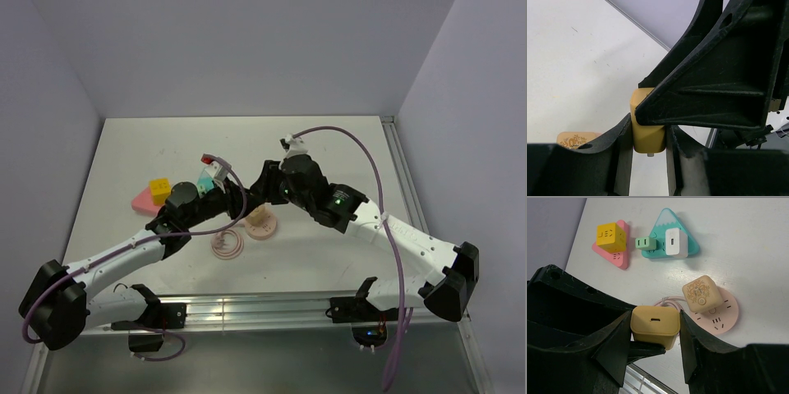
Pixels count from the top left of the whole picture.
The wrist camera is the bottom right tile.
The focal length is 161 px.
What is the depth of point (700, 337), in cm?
8.7
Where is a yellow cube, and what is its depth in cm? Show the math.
Position in the image: (610, 237)
Endpoints: (611, 222), (611, 253)
Size in the image = 253 - 222 = 31 px
Physical size ≈ 8.5 cm
Depth = focal length × physical size / size in the image = 161 × 8.5 / 31 = 44.1 cm
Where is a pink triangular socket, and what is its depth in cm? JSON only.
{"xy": [618, 259], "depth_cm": 47.6}
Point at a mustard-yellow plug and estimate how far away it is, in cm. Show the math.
Position in the image: (655, 324)
Endpoints: (652, 342), (658, 306)
Size in the image = √((658 - 652)² + (342 - 306)²) = 36 px
Physical size ≈ 3.2 cm
Depth = focal length × physical size / size in the image = 161 × 3.2 / 36 = 14.3 cm
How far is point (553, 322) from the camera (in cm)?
14.1
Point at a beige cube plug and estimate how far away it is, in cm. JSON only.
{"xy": [702, 293], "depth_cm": 29.0}
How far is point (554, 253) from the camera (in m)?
0.613
